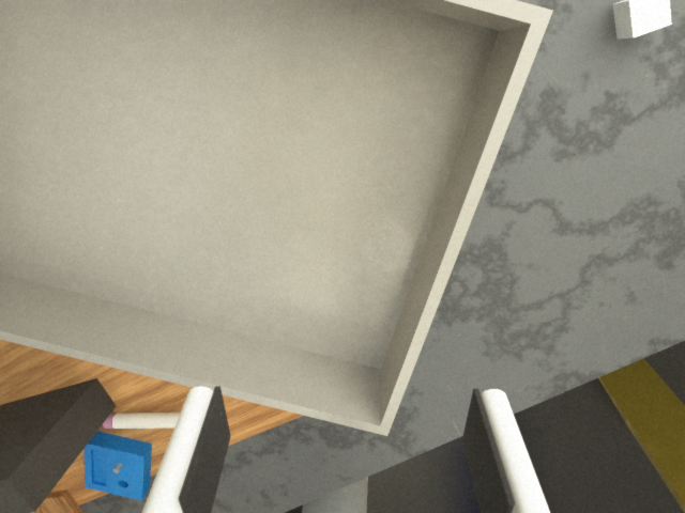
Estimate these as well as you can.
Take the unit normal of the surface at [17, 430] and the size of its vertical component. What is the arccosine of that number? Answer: Approx. 90 deg.
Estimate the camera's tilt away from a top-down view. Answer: Approx. 24 deg.
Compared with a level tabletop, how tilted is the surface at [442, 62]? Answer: Approx. 0 deg.
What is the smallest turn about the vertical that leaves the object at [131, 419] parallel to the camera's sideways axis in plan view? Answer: Approx. 6 deg.
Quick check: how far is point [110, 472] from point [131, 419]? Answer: Approx. 3 inches.
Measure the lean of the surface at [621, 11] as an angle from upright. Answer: Approx. 0 deg.
